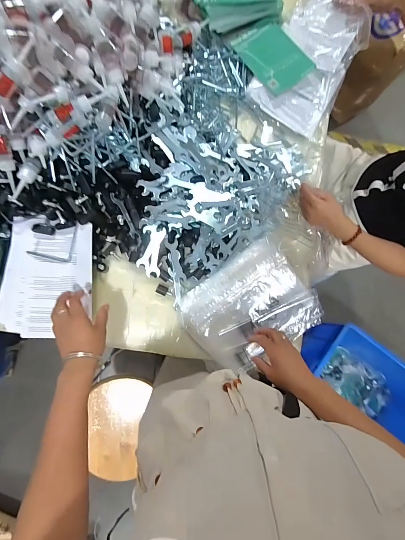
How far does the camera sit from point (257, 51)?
2.177 feet

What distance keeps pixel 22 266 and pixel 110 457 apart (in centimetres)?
59.1

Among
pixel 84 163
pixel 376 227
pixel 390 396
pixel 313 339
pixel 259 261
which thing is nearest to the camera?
pixel 84 163

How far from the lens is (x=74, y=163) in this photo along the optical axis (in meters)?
0.525

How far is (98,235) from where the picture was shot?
0.589 m

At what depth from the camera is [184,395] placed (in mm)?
479

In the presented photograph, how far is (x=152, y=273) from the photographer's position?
1.972 ft

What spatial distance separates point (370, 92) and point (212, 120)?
1.022 meters

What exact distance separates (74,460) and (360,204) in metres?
0.819

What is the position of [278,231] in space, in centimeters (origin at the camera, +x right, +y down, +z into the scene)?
(16.8, -8.5, 62.8)

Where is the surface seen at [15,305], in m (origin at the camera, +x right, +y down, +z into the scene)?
(-0.368, 0.070, 0.563)

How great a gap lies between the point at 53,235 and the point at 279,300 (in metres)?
0.493

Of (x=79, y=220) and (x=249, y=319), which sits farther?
(x=249, y=319)

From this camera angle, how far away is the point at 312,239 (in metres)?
0.638

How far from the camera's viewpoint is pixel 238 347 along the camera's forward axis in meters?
0.605

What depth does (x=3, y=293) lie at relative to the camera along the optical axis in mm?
568

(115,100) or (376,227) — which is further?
(376,227)

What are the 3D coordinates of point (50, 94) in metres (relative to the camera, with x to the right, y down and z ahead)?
(-0.253, -0.292, 0.476)

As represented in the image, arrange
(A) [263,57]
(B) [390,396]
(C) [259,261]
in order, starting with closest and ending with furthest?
(C) [259,261], (A) [263,57], (B) [390,396]

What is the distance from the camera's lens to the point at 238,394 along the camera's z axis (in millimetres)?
428

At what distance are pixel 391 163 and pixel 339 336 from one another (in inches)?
23.23

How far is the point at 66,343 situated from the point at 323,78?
2.560 feet

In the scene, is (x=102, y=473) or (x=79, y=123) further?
(x=102, y=473)
